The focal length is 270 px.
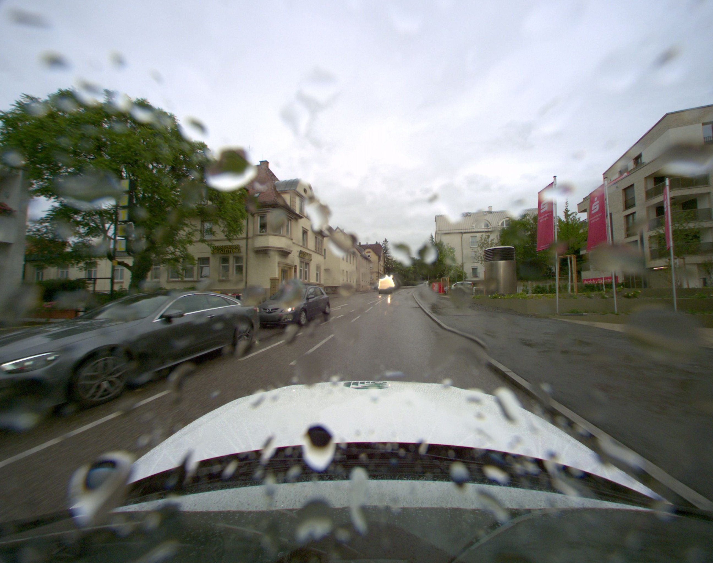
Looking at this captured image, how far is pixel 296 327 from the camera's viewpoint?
30.4ft

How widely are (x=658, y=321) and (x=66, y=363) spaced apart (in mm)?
17459

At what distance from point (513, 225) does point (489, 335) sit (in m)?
42.9

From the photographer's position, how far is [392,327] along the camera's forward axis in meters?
8.99

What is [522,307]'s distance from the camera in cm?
1258

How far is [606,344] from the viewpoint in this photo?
614 cm

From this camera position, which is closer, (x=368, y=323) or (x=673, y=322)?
(x=368, y=323)

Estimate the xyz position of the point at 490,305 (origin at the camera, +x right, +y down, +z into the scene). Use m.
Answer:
(7.47, 1.45, 15.47)

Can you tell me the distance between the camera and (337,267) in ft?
130

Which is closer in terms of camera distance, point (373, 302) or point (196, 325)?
point (196, 325)

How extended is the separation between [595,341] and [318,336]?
22.8 feet

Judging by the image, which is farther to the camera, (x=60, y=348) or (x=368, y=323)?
(x=368, y=323)

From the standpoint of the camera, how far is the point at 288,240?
2299 centimetres

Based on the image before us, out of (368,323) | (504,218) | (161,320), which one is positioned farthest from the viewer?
(504,218)

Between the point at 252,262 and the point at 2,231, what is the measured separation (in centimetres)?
1270

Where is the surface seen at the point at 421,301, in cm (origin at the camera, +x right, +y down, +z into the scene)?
(442, 157, 1959)

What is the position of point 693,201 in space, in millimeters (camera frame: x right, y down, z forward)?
(29479, -6841, 23678)

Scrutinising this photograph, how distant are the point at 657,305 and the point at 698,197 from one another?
20.6m

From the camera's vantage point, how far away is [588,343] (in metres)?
6.27

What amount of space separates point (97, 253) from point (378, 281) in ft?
203

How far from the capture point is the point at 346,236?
54.0m

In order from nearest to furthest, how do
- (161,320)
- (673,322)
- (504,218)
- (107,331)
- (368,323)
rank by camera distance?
1. (107,331)
2. (161,320)
3. (368,323)
4. (673,322)
5. (504,218)

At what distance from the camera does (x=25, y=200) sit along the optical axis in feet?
40.0
